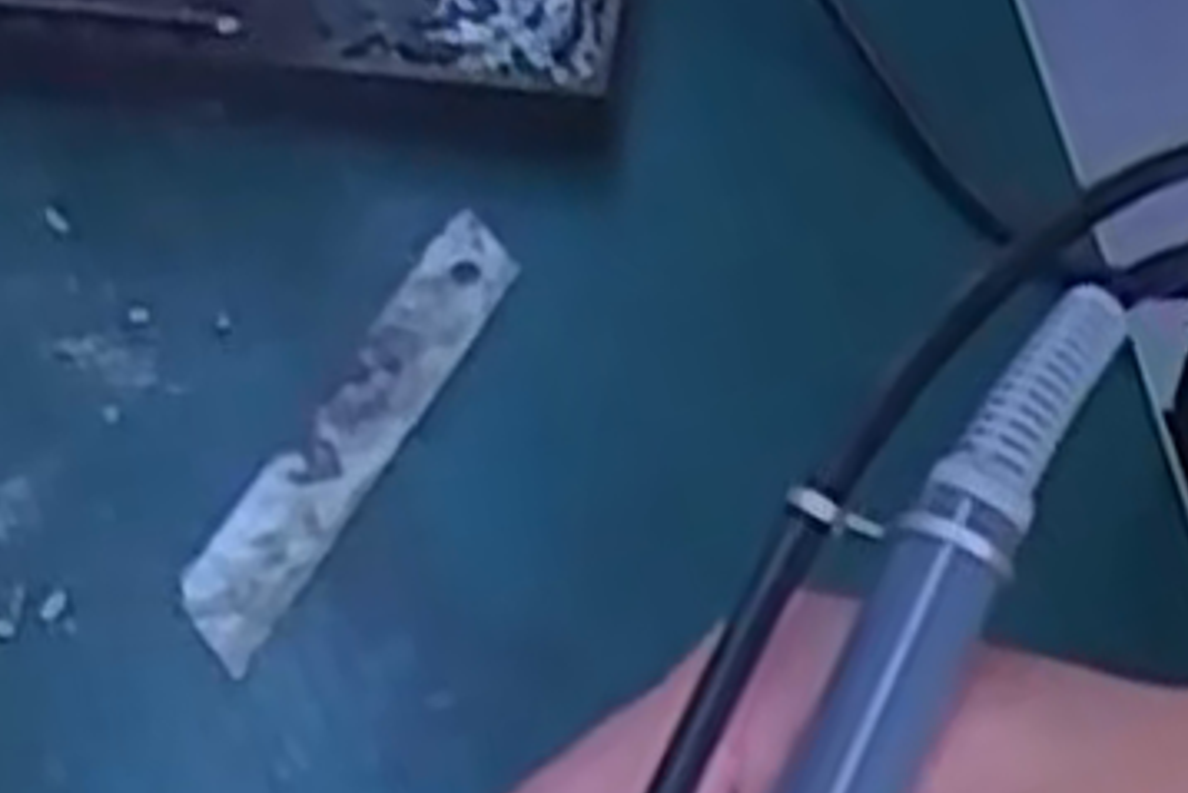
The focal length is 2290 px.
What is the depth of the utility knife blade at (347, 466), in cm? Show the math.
Opposite edges: (488, 226), (202, 641)
Real span: about 8.7 cm
Span in the image = sqrt((488 - 202)^2 + (641 - 226)^2) = 504 px
Distance from the camera = focal length * real span / span in the image = 2290 * 8.7 / 504 = 39.5 cm
